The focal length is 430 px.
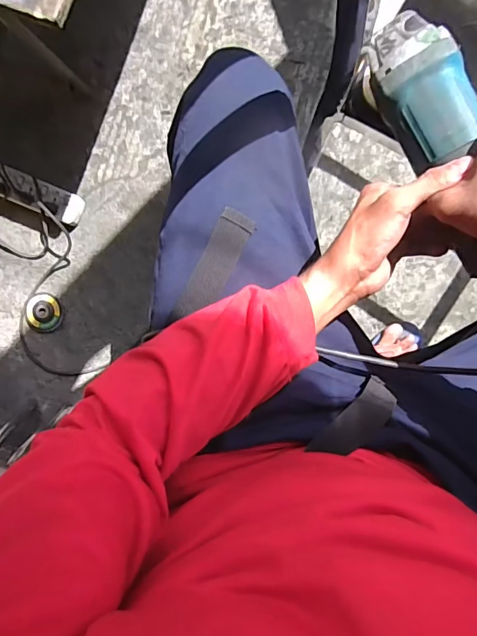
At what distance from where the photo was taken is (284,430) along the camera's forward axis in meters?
0.351

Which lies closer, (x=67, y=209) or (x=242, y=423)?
(x=242, y=423)

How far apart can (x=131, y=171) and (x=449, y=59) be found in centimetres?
71.5

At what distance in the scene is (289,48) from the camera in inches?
35.54

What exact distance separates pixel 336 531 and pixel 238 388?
0.128 metres

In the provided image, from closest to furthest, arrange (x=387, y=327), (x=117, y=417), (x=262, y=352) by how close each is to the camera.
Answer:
(x=117, y=417) < (x=262, y=352) < (x=387, y=327)

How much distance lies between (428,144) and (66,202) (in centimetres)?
77.4

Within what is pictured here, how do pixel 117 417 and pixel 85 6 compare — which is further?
pixel 85 6

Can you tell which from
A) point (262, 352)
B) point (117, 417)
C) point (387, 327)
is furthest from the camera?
point (387, 327)

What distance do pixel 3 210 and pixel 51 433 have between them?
2.666 feet

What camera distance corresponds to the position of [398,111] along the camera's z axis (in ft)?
1.198

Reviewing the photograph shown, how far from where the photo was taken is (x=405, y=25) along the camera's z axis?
379mm

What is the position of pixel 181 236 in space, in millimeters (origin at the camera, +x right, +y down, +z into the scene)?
(-53, -71, 390)

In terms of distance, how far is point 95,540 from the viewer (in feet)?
0.731

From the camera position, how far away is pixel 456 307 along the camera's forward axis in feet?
2.949

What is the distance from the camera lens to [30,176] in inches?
35.67

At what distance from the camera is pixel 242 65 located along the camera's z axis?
0.396m

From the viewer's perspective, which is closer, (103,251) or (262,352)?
(262,352)

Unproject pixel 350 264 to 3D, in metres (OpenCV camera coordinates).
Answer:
(0.089, -0.040, 0.347)

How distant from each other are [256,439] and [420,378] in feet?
0.628

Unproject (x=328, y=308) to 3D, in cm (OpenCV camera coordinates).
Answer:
(7.3, -0.5, 35.5)

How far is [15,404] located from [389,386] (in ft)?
2.851

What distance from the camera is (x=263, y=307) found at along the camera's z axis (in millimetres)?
335
